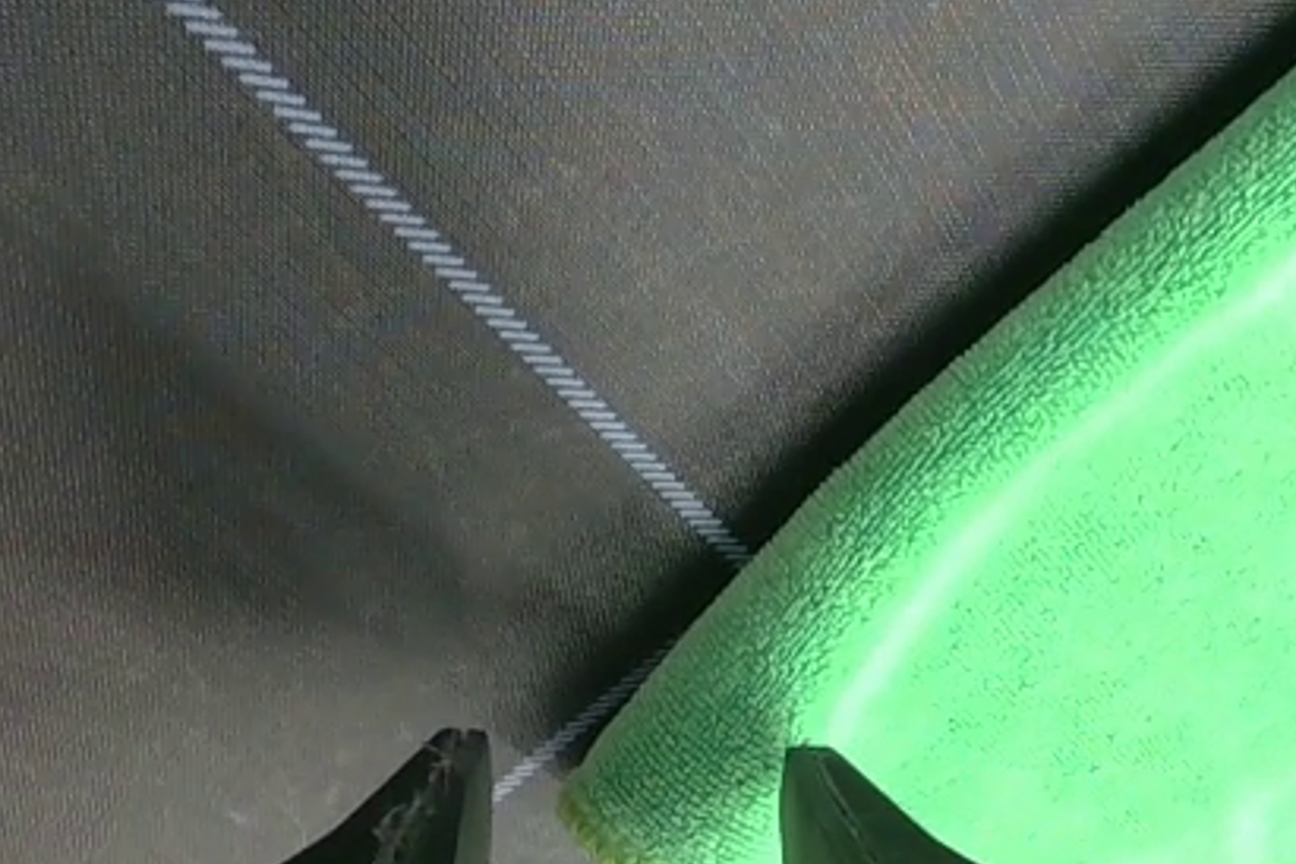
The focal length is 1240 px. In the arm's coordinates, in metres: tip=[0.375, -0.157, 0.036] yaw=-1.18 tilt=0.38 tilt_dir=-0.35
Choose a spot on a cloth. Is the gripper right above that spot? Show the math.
Cloth: pixel (1237, 610)
Going straight down, the gripper lands at: (590, 644)
Offset right in the picture ~ 0.100 m
Offset up in the picture ~ -0.009 m, ignoring height (the point only appears above the landing spot because of the viewpoint)
Picture right, in the arm's axes = (cos(yaw), sin(yaw)) = (cos(-1.18), sin(-1.18)) = (0.381, -0.925)
Picture up, in the arm's axes = (-sin(yaw), cos(yaw)) = (0.925, 0.381)
Move = offset right * picture right + offset up * picture up = 0.100 * (0.381, -0.925) + (-0.009) * (0.925, 0.381) = (0.030, -0.096) m
Target = tip + move = (0.375, -0.157) + (0.030, -0.096) = (0.405, -0.253) m
Length of the move = sqrt(0.030**2 + (-0.096)**2) = 0.101 m
Lined up (within 0.02 m)? 0.101 >= 0.02, so no
